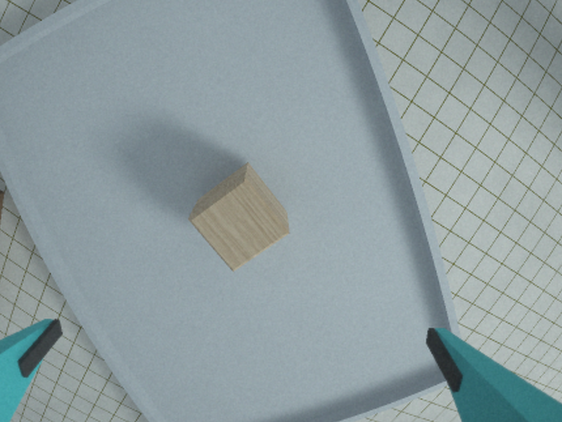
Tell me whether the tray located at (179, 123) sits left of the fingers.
Yes.
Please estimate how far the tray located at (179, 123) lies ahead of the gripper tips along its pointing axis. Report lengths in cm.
Still 12.6 centimetres.
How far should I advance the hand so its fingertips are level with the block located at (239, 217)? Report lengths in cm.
I'd say 9.5 centimetres.
